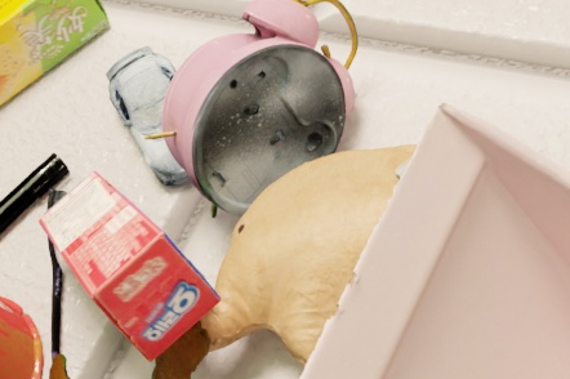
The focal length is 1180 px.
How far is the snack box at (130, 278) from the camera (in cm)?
73.9
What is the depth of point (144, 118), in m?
0.84
